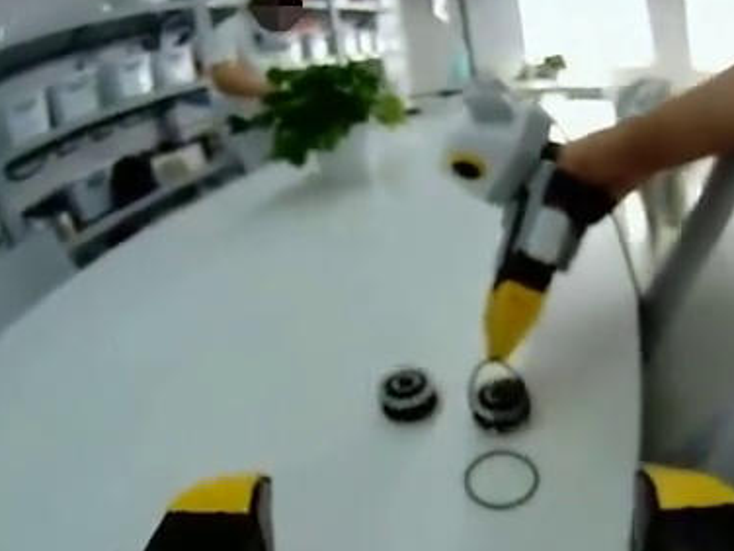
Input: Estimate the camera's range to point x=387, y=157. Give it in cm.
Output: About 111.8cm
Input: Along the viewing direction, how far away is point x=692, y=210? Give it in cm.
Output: About 28.1cm
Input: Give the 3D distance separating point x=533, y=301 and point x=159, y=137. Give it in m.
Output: About 2.980m
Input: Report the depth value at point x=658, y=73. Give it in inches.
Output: About 137.8in
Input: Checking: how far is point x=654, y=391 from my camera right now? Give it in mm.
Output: About 260mm
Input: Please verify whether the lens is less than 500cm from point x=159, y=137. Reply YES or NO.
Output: YES
